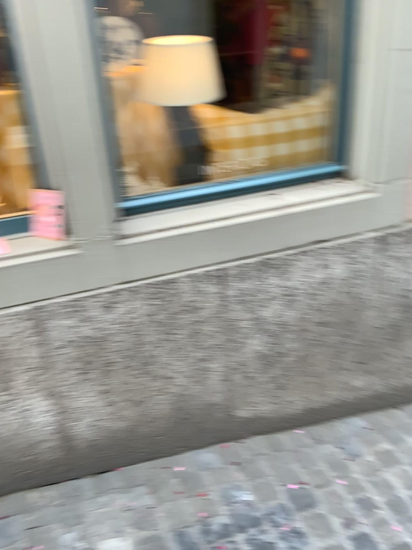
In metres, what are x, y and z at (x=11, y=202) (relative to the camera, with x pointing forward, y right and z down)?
(1.87, -0.68, -0.26)

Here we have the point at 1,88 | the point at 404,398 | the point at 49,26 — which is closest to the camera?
the point at 49,26

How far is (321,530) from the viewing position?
5.83 ft

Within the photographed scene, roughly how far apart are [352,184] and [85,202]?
969 mm

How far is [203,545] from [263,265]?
0.94 meters

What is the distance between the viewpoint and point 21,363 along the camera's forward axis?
1697 mm

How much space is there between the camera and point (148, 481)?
6.34 feet

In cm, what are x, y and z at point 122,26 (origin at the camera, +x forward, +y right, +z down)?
(213, -33, -100)

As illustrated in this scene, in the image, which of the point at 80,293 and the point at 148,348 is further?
the point at 148,348

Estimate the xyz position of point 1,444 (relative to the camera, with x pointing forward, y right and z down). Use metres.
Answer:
(1.79, -0.69, 0.57)

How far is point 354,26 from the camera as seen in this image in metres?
1.78

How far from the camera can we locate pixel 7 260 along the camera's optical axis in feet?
5.16

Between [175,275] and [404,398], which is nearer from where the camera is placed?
[175,275]

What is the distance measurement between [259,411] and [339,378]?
36 centimetres

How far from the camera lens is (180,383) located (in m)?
1.94

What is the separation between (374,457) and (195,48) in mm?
1640

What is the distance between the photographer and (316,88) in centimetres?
202

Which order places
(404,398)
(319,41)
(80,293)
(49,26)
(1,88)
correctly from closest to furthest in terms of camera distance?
(49,26) < (80,293) < (1,88) < (319,41) < (404,398)

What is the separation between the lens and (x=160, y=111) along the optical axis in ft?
6.66

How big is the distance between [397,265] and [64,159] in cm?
128

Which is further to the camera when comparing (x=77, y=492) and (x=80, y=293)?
(x=77, y=492)

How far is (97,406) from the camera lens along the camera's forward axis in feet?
6.10

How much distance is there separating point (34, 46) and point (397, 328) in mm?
1666
